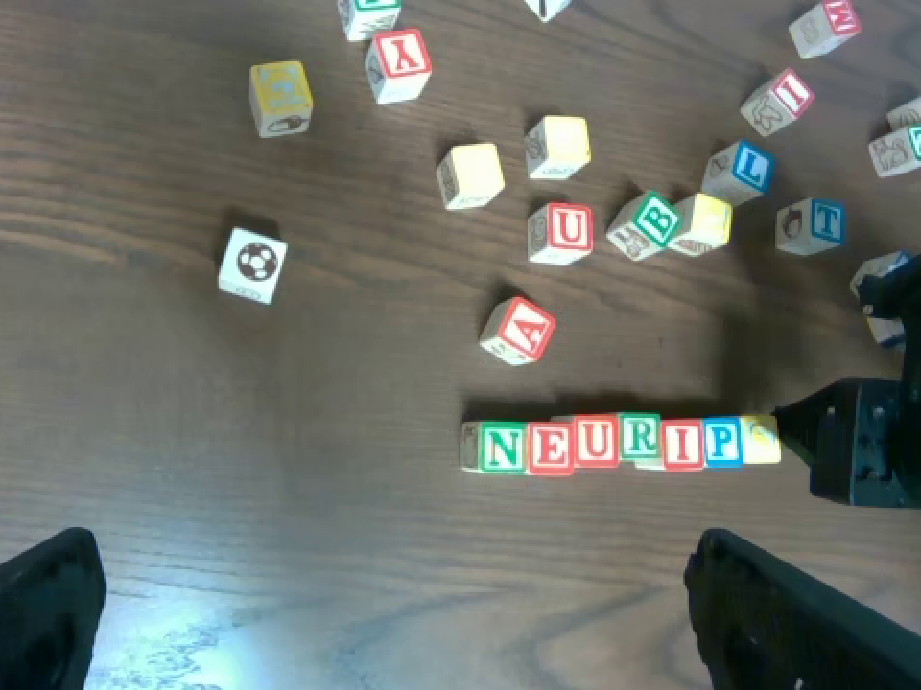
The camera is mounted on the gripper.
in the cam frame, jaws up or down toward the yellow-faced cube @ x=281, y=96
Up
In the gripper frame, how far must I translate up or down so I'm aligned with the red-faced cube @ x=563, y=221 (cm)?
Down: 2.9 cm
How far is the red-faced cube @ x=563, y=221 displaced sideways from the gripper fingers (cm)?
Right: 10.8 cm
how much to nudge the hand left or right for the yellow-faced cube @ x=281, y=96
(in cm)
Left: 6.3 cm
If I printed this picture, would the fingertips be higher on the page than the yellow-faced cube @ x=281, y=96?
No
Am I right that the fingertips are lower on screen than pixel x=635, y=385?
Yes
